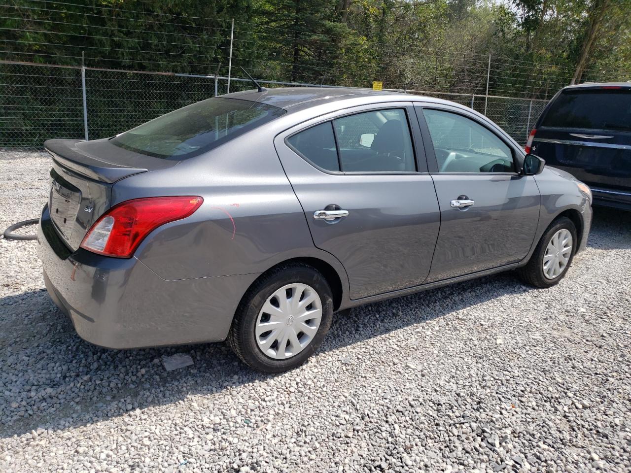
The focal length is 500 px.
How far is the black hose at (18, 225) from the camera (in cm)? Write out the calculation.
Endpoints: (2, 235), (36, 235)
Real span ≈ 34.3 cm
Span in the image = 36 − 2 = 34 px
Distance = focal length × real span / span in the image = 500 × 34.3 / 34 = 504.4 cm
